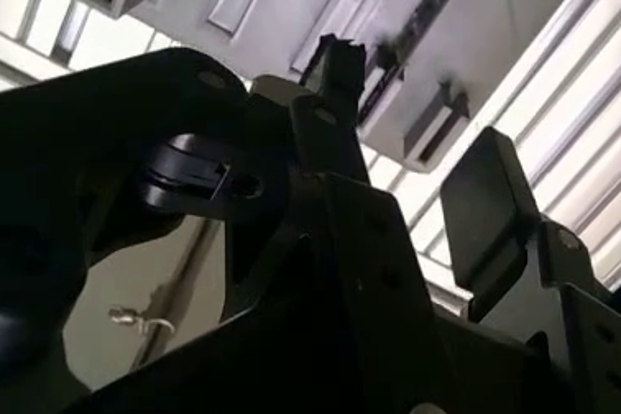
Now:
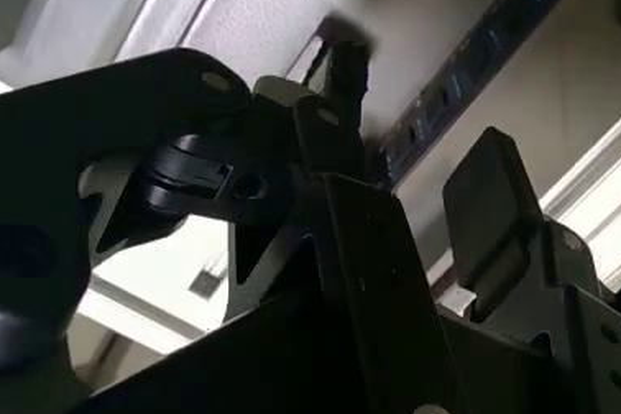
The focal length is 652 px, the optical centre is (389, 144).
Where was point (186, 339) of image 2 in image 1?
hidden
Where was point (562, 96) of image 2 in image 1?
[509, 5]
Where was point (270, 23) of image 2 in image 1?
out of view
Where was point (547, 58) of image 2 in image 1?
out of view
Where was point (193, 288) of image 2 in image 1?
hidden
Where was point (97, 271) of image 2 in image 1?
hidden
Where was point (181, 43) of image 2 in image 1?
out of view
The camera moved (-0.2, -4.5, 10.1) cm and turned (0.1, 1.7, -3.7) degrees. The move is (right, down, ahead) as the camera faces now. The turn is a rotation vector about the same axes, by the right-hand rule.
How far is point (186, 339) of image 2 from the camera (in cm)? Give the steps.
Match in image 1: hidden, so can't triangulate
Depth by eye: about 25.3 cm
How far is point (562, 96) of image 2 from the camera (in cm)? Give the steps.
Match in image 1: (509, 5)
Lens distortion: small
Corrected for the turn = (509, 5) rotated by (-0.1, -1.7, 3.7) degrees = (498, 14)
Parallax in y = 14 - 96 = -82 px
Pixels from centre = 14 - 144 = -130 px
Depth = (focal length * move down - pixels from centre * move ahead) / parallax = (652 * (-4.5) - (-130) * 10.1) / (-82) = (-2934 - (-1313)) / (-82) = -1621 / (-82) = 19.8 cm
